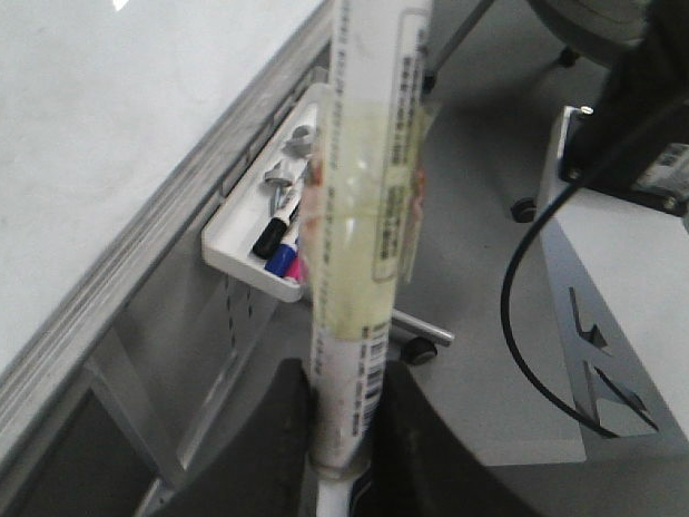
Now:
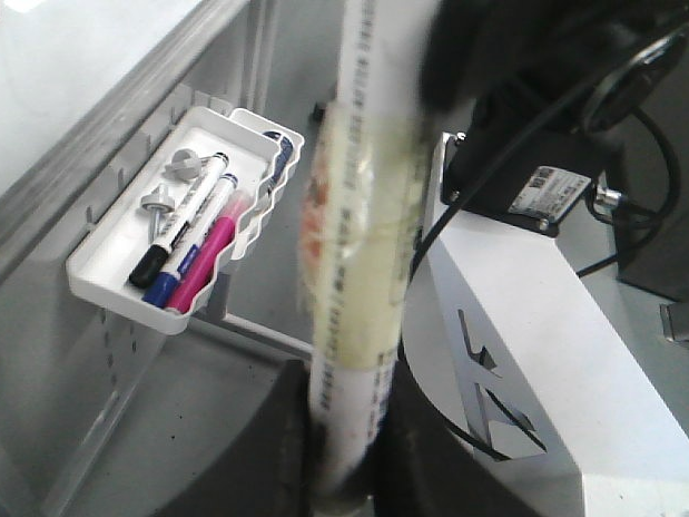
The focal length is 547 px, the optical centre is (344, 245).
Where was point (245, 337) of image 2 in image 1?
hidden
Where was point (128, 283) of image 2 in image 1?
[252, 253]
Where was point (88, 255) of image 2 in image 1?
[218, 227]
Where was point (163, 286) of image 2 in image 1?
[282, 257]
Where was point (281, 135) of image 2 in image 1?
hidden
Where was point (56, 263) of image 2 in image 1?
[193, 234]
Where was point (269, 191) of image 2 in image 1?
hidden
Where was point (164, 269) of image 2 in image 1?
[283, 241]
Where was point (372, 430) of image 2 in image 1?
moved
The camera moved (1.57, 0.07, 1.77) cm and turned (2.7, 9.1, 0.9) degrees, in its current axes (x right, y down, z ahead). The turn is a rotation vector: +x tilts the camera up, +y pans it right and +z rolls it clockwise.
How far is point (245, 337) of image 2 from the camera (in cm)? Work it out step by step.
Match in image 1: hidden, so can't triangulate
Depth ~ 115.2 cm
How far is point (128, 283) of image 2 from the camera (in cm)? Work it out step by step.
Match in image 1: (252, 253)
Lens distortion: small
Without the rotation = (252, 253) rotated by (-2.7, -9.1, -0.9) degrees = (159, 282)
Parallax in x = 159 - 128 = 31 px
Pixels from centre = 159 - 344 = -185 px
Depth = (focal length * move right - pixels from centre * move ahead) / parallax = (547 * 1.57 - (-185) * 1.77) / 31 = (858.79 - (-327.45)) / 31 = 1186.24 / 31 = 38.3 cm
